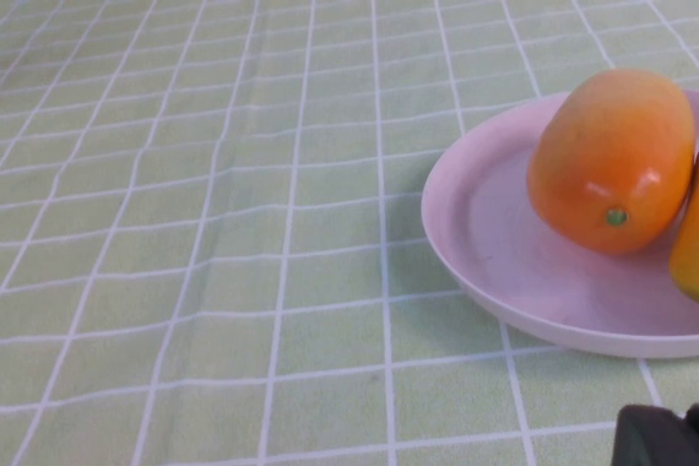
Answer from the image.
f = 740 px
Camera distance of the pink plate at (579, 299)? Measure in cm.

Depth: 31 centimetres.

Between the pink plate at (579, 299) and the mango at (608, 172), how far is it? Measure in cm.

Approximately 6 centimetres.

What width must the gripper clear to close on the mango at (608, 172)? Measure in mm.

roughly 65 millimetres

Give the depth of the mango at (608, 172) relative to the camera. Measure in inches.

About 11 inches from the camera.

